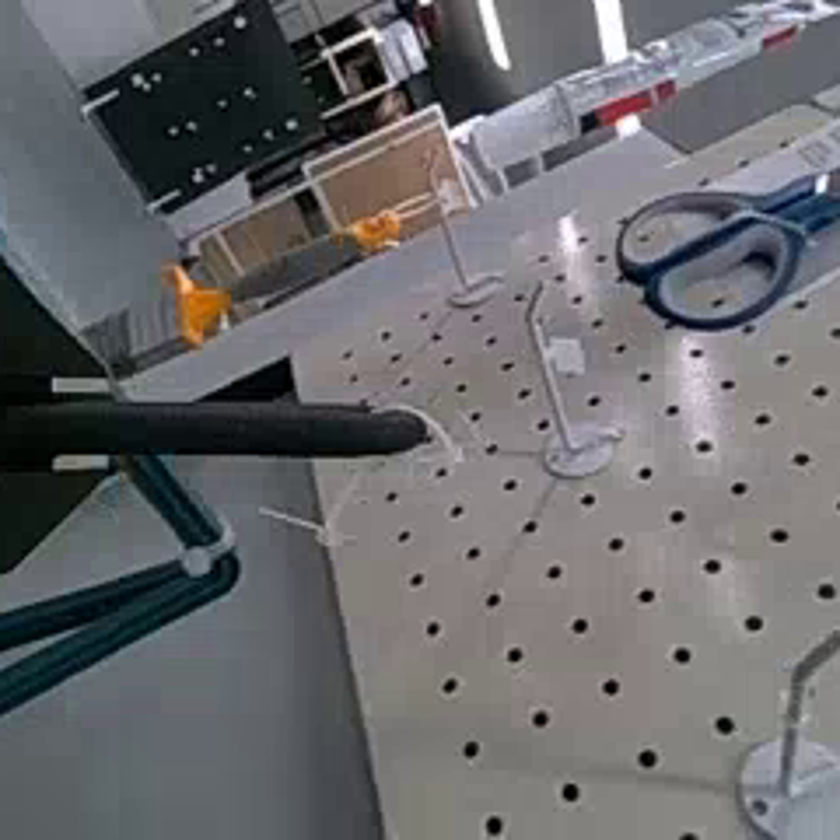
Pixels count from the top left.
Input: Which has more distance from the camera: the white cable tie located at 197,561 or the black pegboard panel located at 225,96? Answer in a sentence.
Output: From the camera's viewpoint, the farther of the black pegboard panel located at 225,96 and the white cable tie located at 197,561 is the black pegboard panel.
